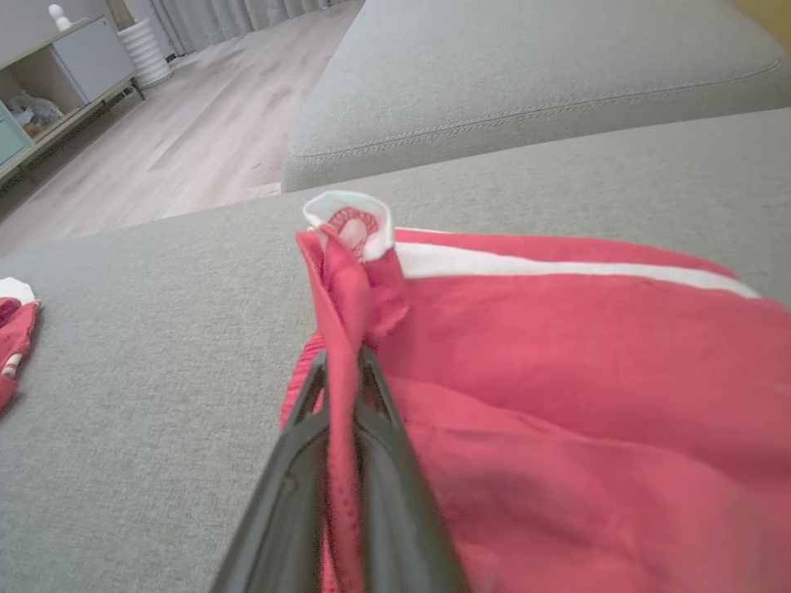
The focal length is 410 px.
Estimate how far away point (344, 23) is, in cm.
233.6
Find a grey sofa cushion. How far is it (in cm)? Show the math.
Pixel: (458, 79)
Opposite edges: (308, 99), (755, 23)
Span in pixels = sqrt((755 - 308)**2 + (99 - 23)**2) = 453 px
Physical span ~ 50.4 cm
Depth = focal length * physical span / span in pixels = 410 * 50.4 / 453 = 45.6 cm
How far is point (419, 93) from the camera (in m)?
0.46
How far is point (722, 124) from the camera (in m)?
0.25
